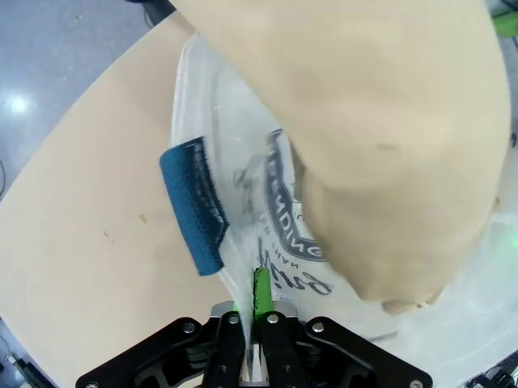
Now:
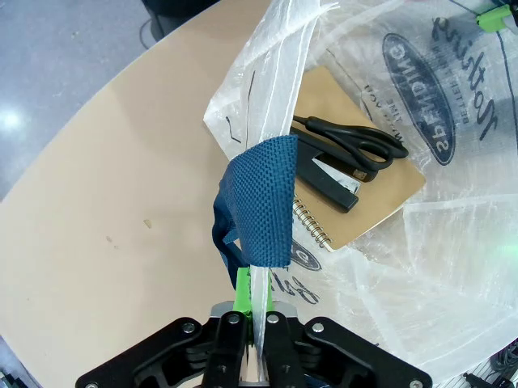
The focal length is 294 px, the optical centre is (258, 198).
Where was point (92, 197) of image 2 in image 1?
[89, 192]
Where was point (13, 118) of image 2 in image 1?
[19, 104]
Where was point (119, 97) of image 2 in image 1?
[112, 91]
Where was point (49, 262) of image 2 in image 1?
[50, 256]
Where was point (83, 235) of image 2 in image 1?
[81, 230]
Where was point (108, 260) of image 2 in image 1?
[106, 254]
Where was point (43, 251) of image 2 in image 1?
[44, 246]
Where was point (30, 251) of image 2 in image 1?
[31, 246]
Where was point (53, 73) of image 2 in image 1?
[58, 57]
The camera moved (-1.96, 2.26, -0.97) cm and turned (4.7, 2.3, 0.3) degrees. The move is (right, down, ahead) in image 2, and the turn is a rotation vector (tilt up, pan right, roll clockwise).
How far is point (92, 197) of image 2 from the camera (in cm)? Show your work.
Same point in image 1: (89, 192)
Lens distortion: too large to triangulate
Estimated depth ≈ 34.2 cm
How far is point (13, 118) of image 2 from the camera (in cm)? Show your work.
Same point in image 1: (19, 104)
Lens distortion: too large to triangulate
Estimated depth ≈ 112.8 cm
